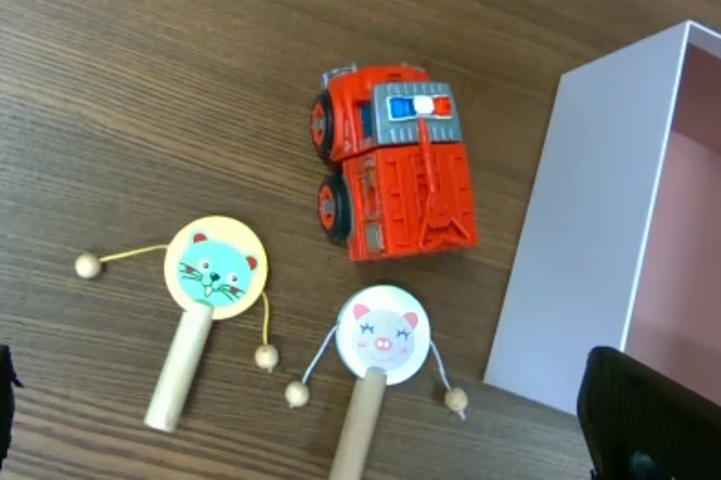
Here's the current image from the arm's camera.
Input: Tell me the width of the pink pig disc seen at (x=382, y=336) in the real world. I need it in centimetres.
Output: 5.0 cm
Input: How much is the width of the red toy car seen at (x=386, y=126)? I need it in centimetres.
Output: 6.1 cm
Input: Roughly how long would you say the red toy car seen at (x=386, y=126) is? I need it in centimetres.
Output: 9.0 cm
